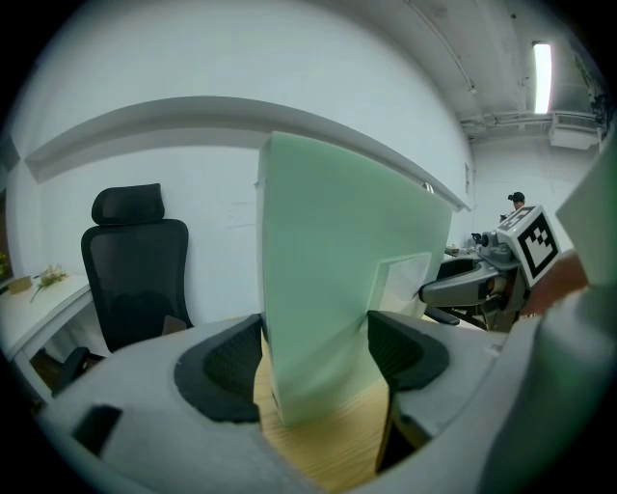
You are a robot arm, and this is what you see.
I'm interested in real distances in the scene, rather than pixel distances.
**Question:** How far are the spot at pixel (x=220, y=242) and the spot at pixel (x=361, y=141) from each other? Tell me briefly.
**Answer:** That's roughly 919 millimetres.

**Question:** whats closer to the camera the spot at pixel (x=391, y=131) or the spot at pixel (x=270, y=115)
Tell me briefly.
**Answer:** Pretty sure it's the spot at pixel (x=270, y=115).

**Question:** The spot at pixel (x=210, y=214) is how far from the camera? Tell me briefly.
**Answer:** About 560 millimetres.

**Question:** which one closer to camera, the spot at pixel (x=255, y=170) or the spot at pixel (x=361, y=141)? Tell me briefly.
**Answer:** the spot at pixel (x=255, y=170)

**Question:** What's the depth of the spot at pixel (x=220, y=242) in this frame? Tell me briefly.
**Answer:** 600 millimetres or so.

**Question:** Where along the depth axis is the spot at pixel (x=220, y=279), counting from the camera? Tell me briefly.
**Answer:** Around 626 millimetres.

